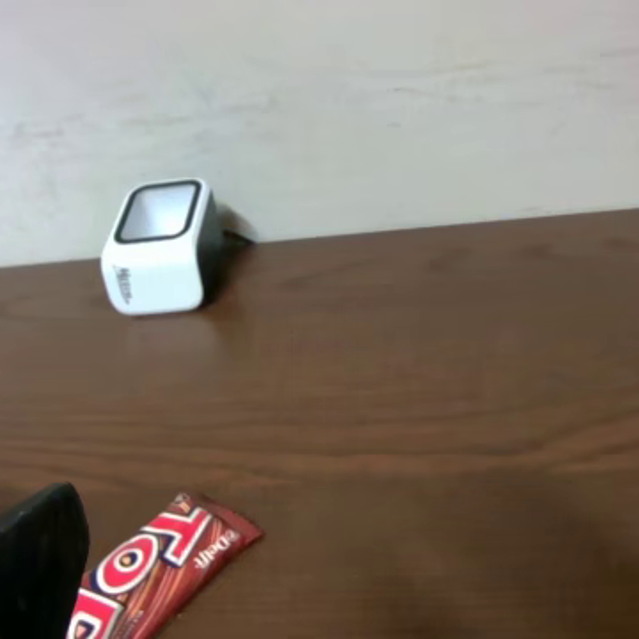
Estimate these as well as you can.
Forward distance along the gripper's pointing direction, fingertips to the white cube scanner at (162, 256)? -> About 0.379 m.
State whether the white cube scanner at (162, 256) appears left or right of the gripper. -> left
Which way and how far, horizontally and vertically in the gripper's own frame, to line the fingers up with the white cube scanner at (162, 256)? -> Left: 0.172 m and down: 0.080 m.
